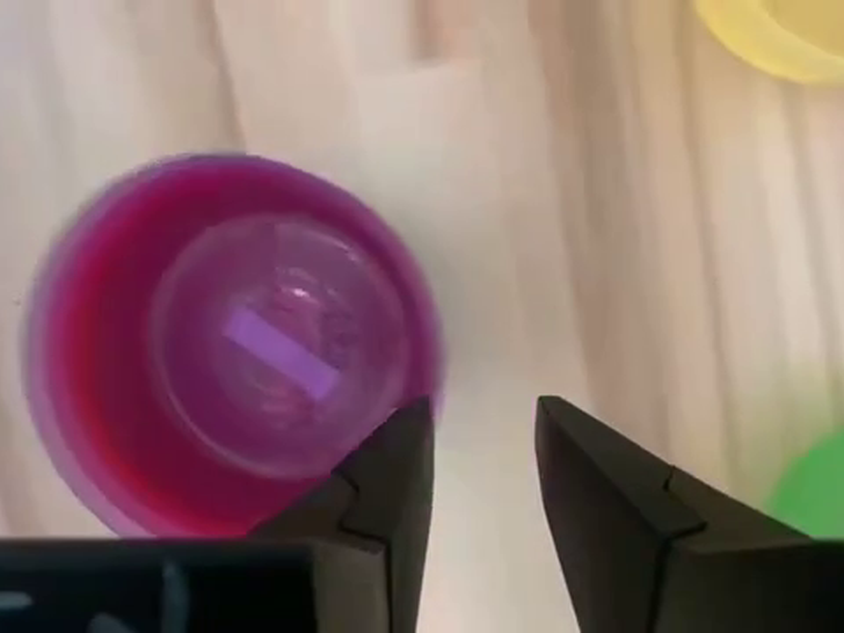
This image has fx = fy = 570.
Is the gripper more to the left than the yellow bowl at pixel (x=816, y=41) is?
yep

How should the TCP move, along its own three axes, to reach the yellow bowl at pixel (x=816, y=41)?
right by 0.125m, up by 0.078m, forward by 0.128m

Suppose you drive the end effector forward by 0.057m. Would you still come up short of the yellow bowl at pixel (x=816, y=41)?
yep

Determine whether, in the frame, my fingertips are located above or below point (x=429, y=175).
below

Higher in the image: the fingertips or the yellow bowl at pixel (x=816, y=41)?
the yellow bowl at pixel (x=816, y=41)

